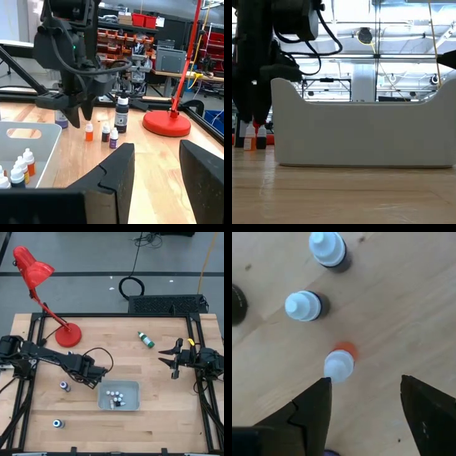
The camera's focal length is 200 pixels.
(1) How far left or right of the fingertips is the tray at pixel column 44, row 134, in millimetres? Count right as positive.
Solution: -185
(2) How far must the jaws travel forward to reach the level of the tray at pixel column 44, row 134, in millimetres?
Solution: 238
